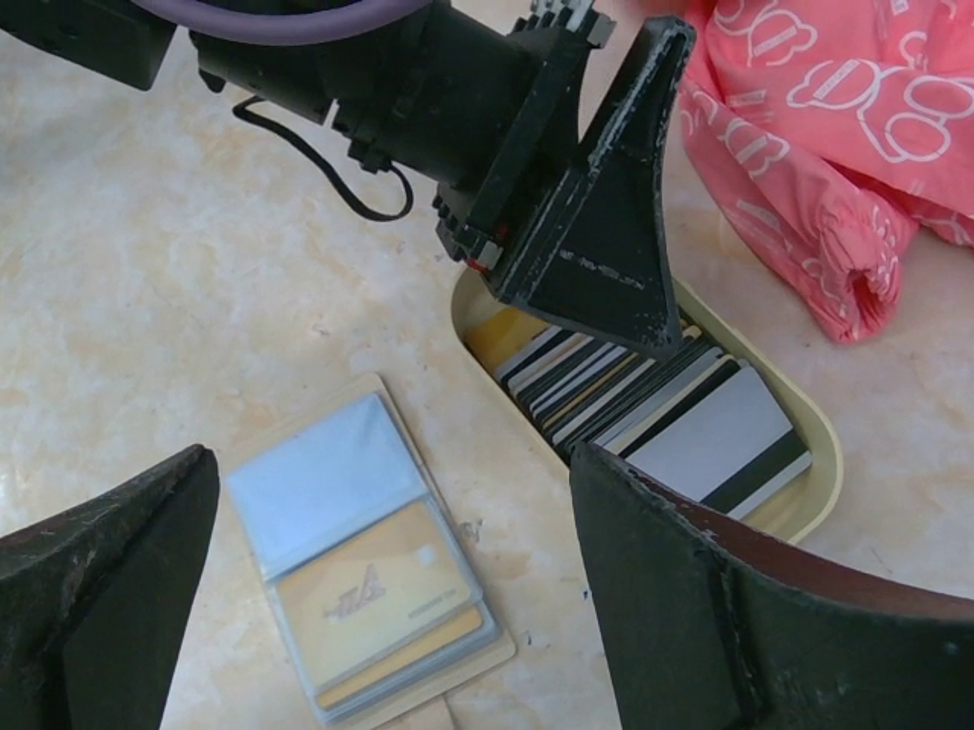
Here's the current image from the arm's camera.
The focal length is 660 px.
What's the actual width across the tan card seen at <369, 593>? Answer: ~5.5 centimeters
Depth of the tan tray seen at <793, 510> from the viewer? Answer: ~28.5 centimeters
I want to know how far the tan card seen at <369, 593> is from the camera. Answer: ~31.3 centimeters
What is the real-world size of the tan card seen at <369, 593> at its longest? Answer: ~8.7 centimeters
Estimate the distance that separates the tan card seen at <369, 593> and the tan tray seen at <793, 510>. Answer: ~19.4 centimeters
